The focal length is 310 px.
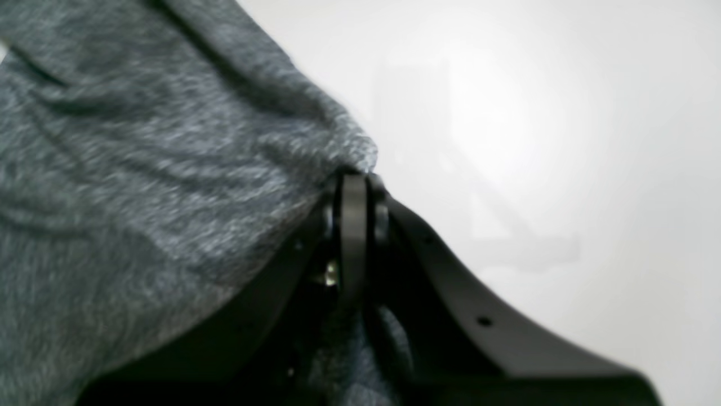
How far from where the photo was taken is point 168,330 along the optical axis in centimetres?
11.4

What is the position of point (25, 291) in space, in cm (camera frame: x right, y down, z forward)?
(-13.0, 3.4, 11.7)

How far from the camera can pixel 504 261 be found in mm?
140

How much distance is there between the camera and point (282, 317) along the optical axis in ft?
0.199

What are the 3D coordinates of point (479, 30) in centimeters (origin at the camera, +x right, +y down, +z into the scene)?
(5.4, -7.9, 14.1)

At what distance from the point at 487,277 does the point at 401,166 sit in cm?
6.4

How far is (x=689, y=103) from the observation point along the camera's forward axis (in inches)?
5.82

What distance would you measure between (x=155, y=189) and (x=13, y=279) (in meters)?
0.064

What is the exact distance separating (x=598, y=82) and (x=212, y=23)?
17.3 cm

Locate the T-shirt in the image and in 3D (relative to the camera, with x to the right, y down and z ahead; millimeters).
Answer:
(169, 170), at (-76, -13, 122)

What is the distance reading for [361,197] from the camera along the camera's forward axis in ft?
0.331

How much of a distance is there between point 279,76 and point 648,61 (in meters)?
0.173

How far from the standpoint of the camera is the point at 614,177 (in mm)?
144

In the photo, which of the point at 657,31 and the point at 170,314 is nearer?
the point at 170,314

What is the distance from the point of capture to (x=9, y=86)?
12.4 centimetres

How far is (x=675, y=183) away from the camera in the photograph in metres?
0.147
